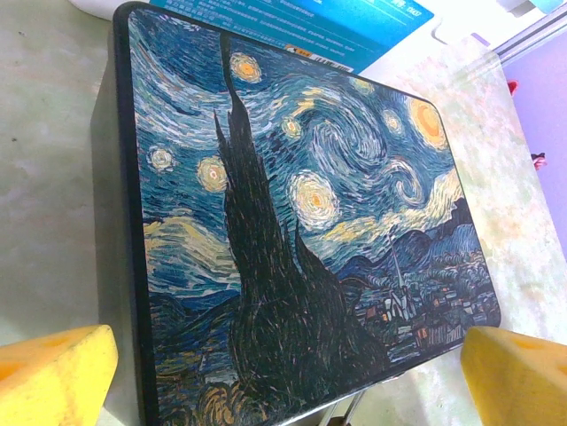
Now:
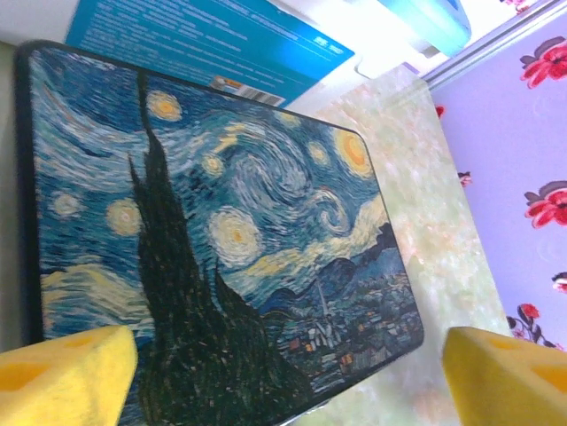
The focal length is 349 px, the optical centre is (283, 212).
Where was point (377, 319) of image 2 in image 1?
[453, 295]
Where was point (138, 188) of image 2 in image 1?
[224, 147]
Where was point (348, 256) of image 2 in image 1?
[423, 229]
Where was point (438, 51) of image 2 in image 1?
[533, 6]
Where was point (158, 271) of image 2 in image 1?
[243, 228]
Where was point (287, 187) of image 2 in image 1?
[363, 155]
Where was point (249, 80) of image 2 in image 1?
[319, 48]
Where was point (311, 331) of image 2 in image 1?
[387, 301]
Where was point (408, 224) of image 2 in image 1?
[476, 206]
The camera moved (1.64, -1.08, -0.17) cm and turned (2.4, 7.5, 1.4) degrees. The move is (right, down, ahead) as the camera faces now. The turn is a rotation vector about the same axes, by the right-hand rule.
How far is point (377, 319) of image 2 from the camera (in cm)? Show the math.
In image 1: (453, 295)
Lens distortion: small
Without the rotation = (453, 295) rotated by (-2.4, -7.5, -1.4) degrees = (403, 302)
Parallax in x = 403 - 377 = 26 px
Pixels from centre = 403 - 283 = 120 px
Depth = (focal length × move right - pixels from centre × move ahead) / parallax = (349 × 1.64 - 120 × (-0.17)) / 26 = (572.36 - (-20.4)) / 26 = 592.76 / 26 = 22.8 cm
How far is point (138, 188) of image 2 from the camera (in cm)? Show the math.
In image 1: (224, 147)
Lens distortion: small
Without the rotation = (224, 147) rotated by (-2.4, -7.5, -1.4) degrees = (175, 162)
Parallax in x = 175 - 138 = 37 px
Pixels from centre = 175 - 283 = -108 px
Depth = (focal length × move right - pixels from centre × move ahead) / parallax = (349 × 1.64 - (-108) × (-0.17)) / 37 = (572.36 - 18.36) / 37 = 554 / 37 = 15.0 cm
